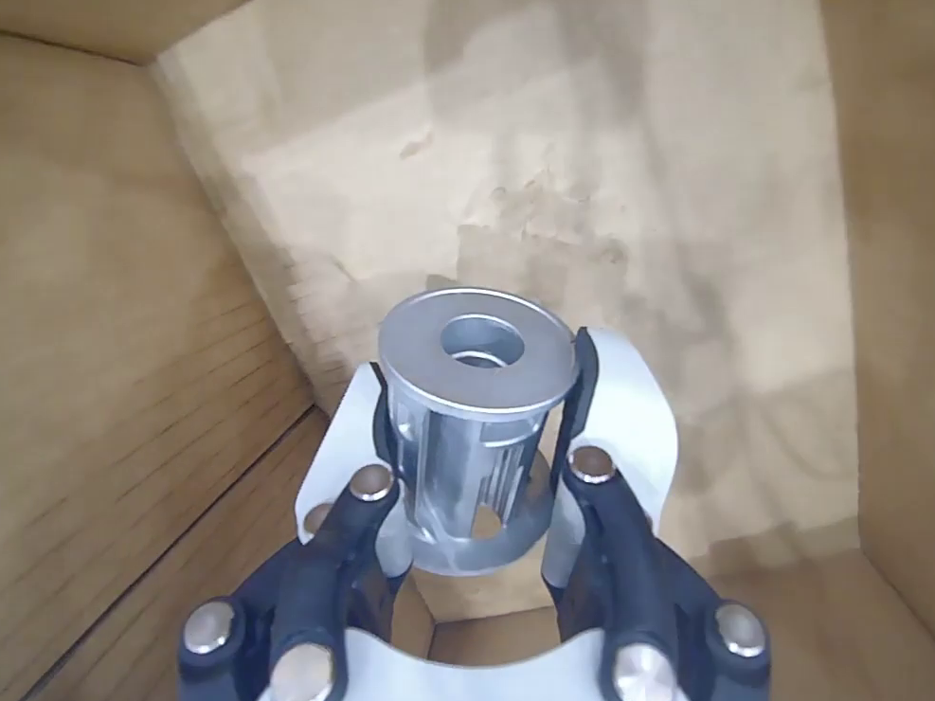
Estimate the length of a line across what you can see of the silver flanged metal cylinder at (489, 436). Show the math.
Physical size ≈ 7.7 cm
Opposite edges: (467, 287), (508, 563)
Apparent size = √((508 − 467)² + (563 − 287)²) = 279 px
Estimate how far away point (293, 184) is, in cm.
17.8
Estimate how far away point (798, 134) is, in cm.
15.0
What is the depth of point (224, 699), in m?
0.07
